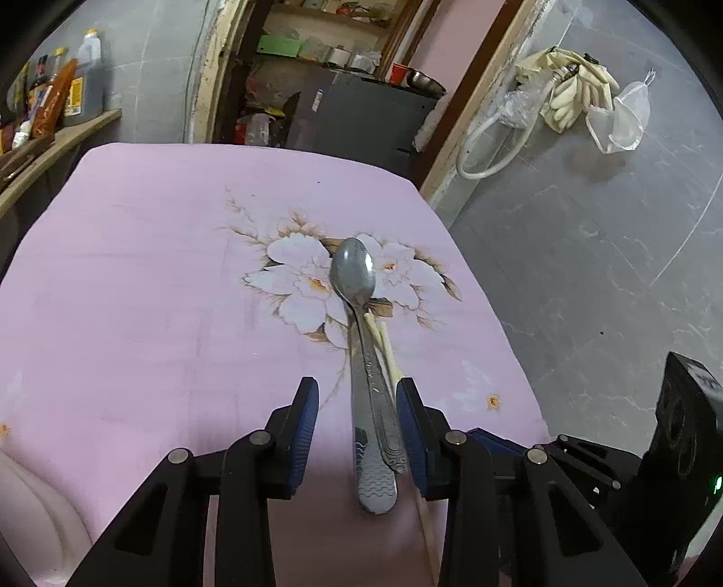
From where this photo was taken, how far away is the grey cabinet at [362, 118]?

Approximately 34.2 in.

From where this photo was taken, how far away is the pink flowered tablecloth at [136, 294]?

Approximately 5.4 in.

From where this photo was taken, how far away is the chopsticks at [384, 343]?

Approximately 7.1 in.

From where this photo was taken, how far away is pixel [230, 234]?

Approximately 7.9 in.

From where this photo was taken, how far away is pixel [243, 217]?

Approximately 8.6 in.

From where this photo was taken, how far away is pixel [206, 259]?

Approximately 7.0 in.

